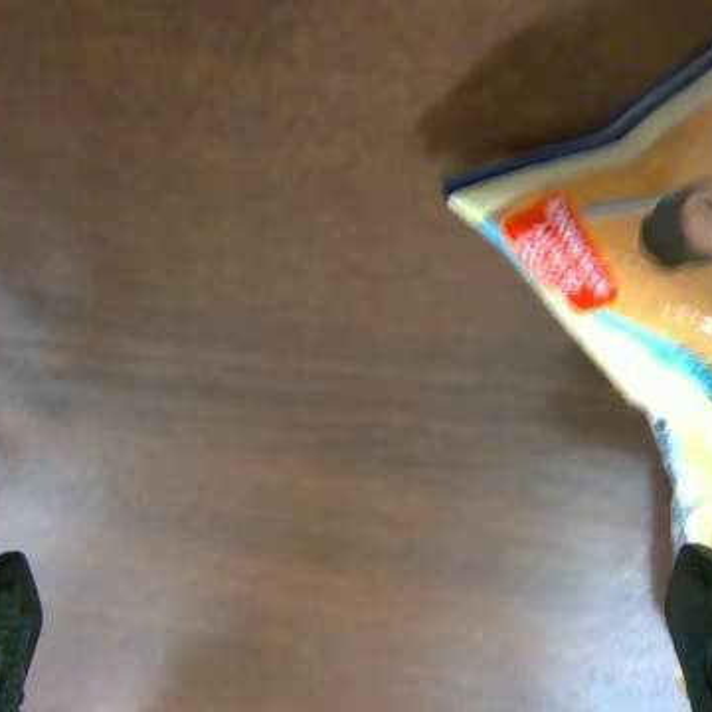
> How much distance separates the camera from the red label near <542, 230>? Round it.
around 6 inches
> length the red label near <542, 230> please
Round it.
around 1 inch
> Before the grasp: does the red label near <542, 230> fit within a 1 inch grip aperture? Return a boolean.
true
